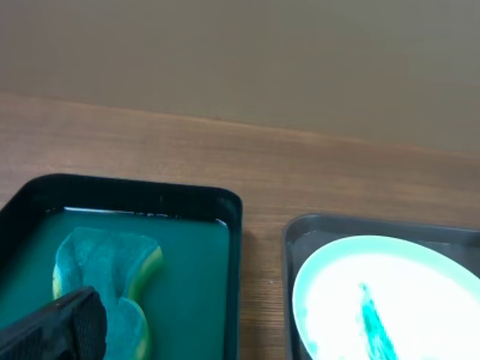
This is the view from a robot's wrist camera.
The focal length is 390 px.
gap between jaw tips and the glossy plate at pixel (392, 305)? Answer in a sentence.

Distance from the claw tips to the glossy plate at pixel (392, 305) is estimated at 28.6 cm.

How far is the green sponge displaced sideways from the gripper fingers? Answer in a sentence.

The off-center distance of the green sponge from the gripper centerline is 15.2 cm to the left.

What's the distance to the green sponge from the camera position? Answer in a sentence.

The z-distance from the camera to the green sponge is 30.2 cm.

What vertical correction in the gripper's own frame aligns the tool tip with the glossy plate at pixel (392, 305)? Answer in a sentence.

In the end effector's frame, the vertical correction needed to align with the glossy plate at pixel (392, 305) is 19.4 cm down.

